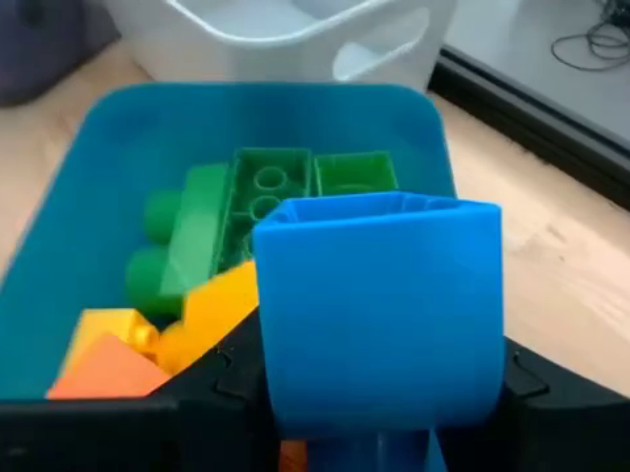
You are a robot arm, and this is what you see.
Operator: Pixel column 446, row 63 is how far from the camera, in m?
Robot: 0.244
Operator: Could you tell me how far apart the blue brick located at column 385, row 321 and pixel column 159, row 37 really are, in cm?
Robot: 20.1
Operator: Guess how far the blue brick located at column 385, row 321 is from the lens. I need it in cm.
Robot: 5.8
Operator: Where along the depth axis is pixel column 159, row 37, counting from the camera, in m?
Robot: 0.205
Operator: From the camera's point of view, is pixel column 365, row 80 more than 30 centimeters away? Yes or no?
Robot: no
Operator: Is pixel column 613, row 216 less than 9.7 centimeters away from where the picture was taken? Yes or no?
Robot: no
